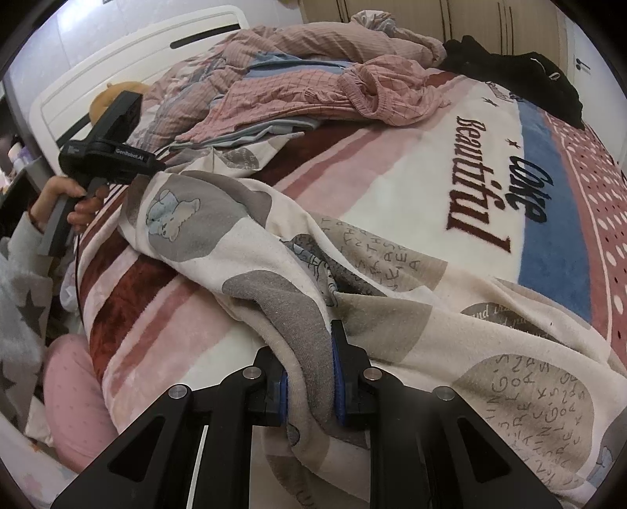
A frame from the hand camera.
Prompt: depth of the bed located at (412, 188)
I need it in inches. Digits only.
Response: 7.3

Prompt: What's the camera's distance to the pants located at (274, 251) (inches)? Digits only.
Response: 5.5

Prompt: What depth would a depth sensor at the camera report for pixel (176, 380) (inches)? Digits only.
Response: 5.0

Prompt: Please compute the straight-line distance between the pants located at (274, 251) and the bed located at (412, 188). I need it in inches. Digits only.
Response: 5.2

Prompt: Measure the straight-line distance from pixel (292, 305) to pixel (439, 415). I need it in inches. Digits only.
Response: 3.0

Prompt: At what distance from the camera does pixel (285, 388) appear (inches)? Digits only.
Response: 3.0

